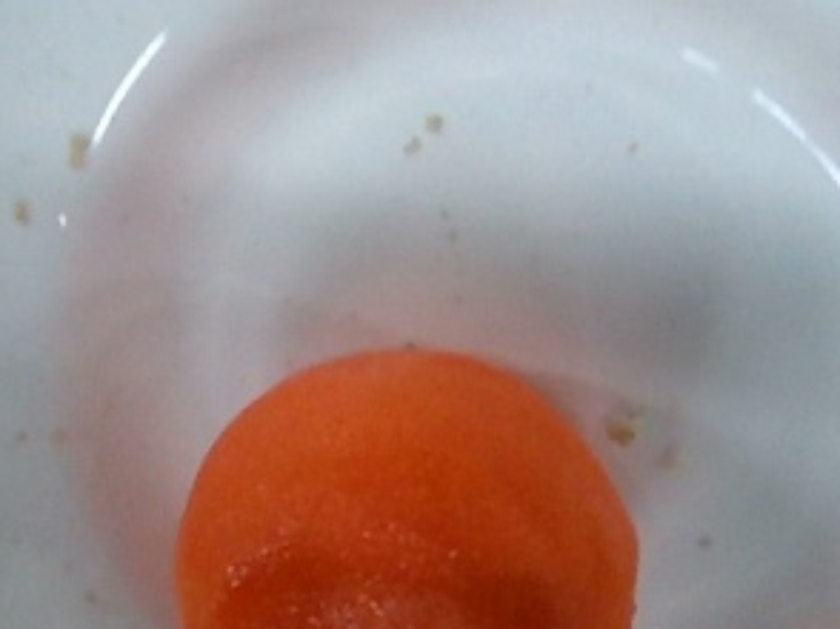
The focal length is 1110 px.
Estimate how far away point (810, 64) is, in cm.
17.3
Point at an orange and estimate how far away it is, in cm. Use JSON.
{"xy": [410, 553], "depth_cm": 15.0}
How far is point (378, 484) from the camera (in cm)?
15.5
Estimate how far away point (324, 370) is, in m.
0.186
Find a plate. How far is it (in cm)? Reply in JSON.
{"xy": [624, 32], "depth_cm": 17.9}
